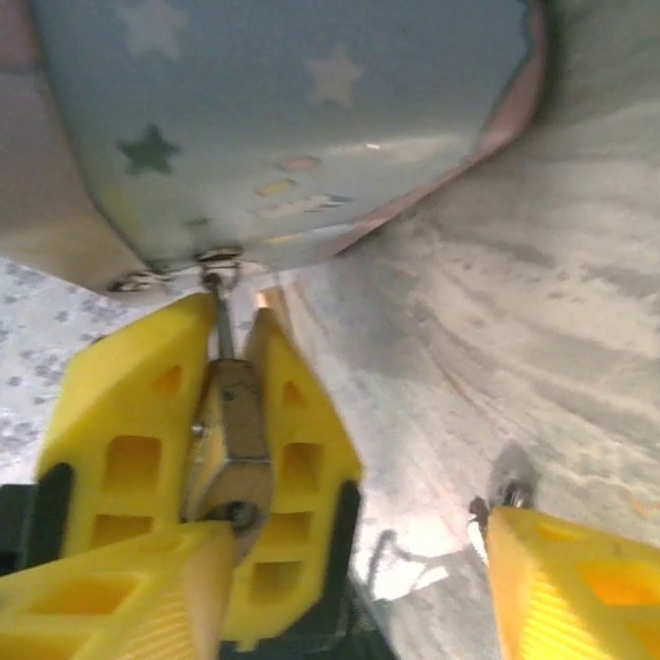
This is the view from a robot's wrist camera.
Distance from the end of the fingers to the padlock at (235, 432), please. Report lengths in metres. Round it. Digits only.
0.03
